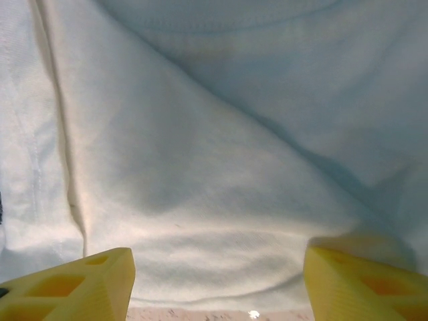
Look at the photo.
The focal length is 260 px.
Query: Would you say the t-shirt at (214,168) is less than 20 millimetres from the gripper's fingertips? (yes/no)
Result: No.
